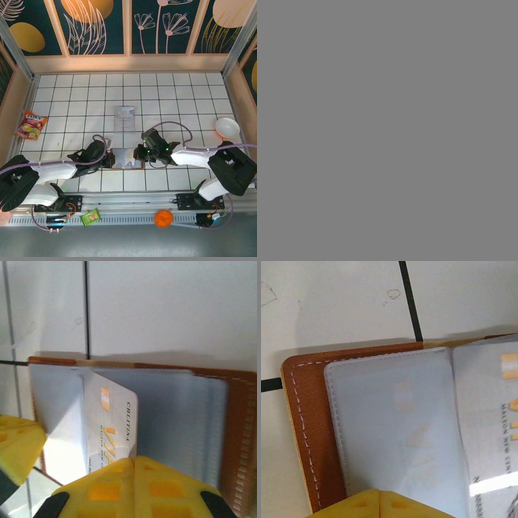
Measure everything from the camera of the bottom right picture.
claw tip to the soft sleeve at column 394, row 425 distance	29 mm
